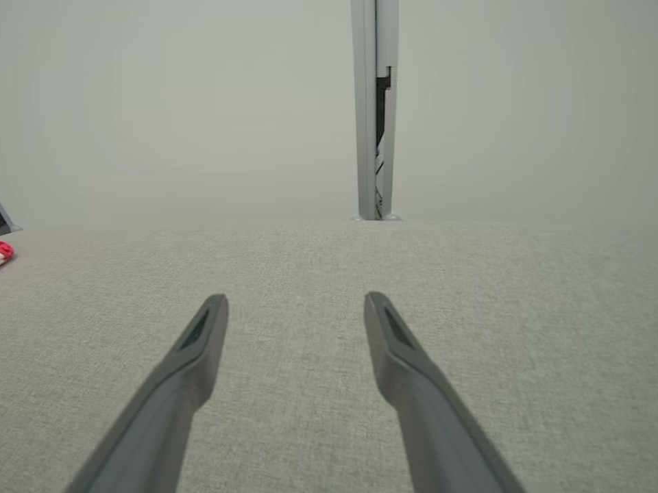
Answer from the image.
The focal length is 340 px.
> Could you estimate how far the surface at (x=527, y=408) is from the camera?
The camera is 19 centimetres from the surface at (x=527, y=408).
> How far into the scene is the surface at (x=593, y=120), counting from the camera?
I'd estimate 54 centimetres.
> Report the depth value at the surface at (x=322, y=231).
The depth is 38 centimetres.
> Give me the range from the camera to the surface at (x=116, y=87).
Maybe 60 centimetres.
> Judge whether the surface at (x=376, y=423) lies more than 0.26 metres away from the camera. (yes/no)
No
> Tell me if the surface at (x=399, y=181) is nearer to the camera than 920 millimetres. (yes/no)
Yes
